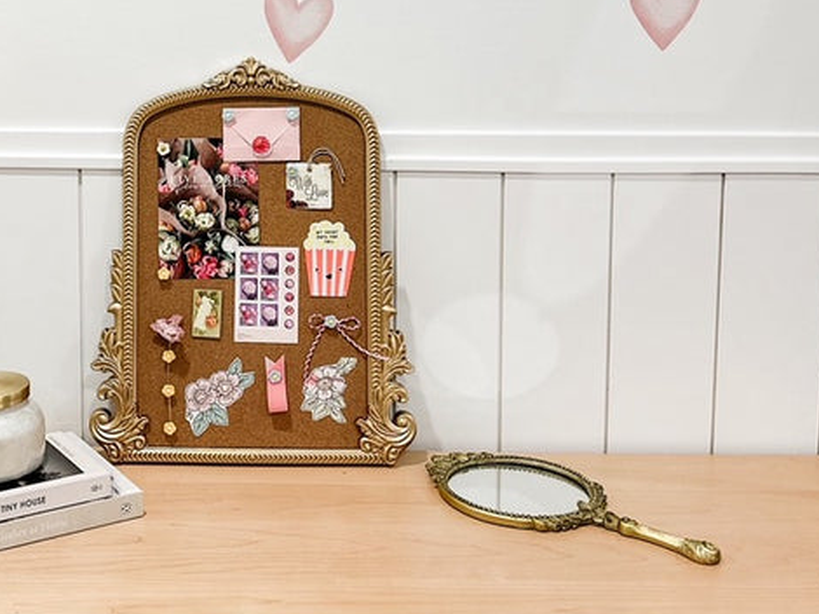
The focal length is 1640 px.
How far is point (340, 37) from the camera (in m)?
1.77
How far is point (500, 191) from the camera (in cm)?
177.9
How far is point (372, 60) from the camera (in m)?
1.77
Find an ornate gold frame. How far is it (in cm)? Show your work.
Position in the image: (136, 313)
Edge pixels: (237, 65), (262, 463)
Span in the image = sqrt((262 - 237)**2 + (463 - 65)**2) = 399 px
Real span ~ 42.1 cm
Distance from the camera = focal length * real span / span in the image = 1640 * 42.1 / 399 = 173.0 cm
